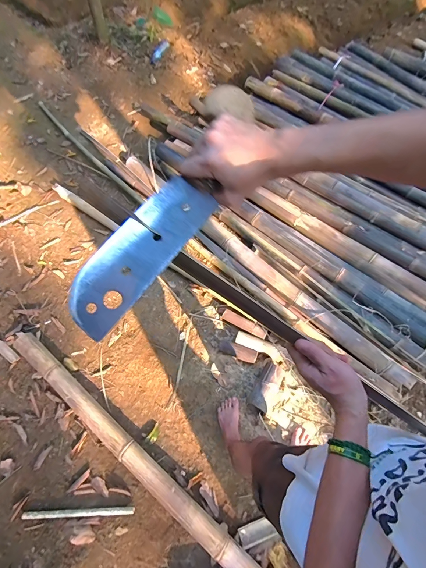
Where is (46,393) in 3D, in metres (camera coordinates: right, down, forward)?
(-0.775, 0.509, 1.338)

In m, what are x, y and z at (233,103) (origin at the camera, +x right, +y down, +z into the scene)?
(0.028, -0.242, 0.385)

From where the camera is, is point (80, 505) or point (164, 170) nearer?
point (80, 505)

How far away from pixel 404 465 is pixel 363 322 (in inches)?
49.19

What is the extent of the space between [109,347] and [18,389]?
1.462 feet

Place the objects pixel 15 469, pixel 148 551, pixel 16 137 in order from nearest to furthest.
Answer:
pixel 148 551 → pixel 15 469 → pixel 16 137

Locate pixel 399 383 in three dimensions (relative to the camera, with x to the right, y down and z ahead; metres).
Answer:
(0.851, 0.455, 1.313)

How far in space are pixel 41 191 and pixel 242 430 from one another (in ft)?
6.409

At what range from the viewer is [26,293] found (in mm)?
1574

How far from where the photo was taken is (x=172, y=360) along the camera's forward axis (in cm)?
142.2

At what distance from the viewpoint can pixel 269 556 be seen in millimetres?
1114

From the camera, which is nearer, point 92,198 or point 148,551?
point 148,551

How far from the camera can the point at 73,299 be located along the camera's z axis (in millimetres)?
302

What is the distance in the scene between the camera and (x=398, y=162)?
12.46 inches

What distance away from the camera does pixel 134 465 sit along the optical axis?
3.815 ft

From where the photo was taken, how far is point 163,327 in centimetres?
149.9

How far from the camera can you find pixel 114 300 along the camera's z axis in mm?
305

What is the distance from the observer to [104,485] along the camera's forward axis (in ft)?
3.930

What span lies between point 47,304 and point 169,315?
2.129ft

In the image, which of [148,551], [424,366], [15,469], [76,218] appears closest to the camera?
[148,551]

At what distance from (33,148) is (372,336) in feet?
8.681

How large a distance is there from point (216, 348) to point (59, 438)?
0.804 meters

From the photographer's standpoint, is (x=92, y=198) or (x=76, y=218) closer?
(x=76, y=218)
